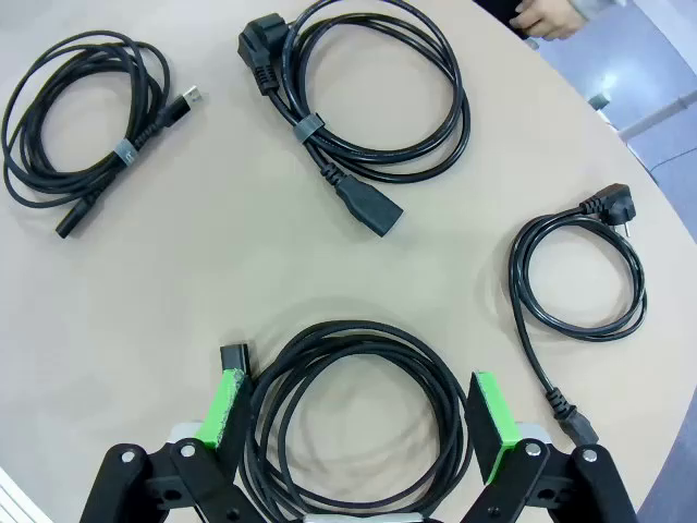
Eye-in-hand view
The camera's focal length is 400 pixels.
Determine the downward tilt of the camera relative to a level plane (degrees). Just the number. 78
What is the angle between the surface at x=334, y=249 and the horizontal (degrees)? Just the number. 0
